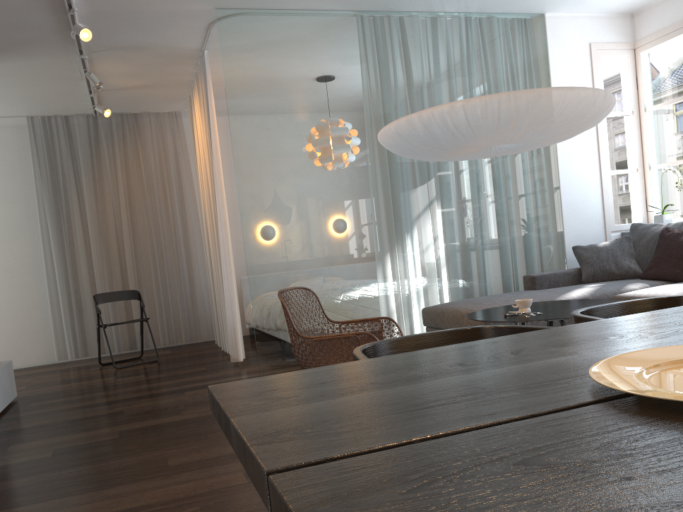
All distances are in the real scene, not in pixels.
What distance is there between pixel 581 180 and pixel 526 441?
5.51 meters

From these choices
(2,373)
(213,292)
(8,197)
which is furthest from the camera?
(8,197)

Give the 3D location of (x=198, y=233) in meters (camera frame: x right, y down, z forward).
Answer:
(-1.71, -0.27, 7.53)

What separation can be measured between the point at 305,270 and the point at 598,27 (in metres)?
3.51

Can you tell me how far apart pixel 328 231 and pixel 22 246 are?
4246 mm

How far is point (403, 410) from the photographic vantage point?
0.80 m

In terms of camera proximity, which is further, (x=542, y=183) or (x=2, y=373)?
(x=542, y=183)

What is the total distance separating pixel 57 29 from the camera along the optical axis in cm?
477

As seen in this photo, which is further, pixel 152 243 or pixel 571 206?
pixel 152 243

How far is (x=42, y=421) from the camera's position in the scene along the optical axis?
413 cm

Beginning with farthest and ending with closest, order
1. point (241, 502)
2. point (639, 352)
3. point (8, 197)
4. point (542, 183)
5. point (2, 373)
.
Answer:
point (8, 197)
point (542, 183)
point (2, 373)
point (241, 502)
point (639, 352)

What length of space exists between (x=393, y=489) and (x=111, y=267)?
7.15m

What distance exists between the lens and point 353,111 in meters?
5.02

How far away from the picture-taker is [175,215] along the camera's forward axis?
24.5 feet

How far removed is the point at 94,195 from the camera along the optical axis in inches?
282

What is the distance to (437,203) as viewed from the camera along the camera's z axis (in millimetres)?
5231

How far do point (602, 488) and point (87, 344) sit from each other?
731 cm

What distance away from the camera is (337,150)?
4.98m

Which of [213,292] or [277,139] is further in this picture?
[213,292]

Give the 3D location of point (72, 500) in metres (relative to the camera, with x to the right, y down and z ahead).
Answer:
(-1.12, 1.02, 2.54)

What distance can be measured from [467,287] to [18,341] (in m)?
5.20

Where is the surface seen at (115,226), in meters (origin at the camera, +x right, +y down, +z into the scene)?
(-2.60, -0.34, 7.23)

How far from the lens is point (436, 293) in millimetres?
5203
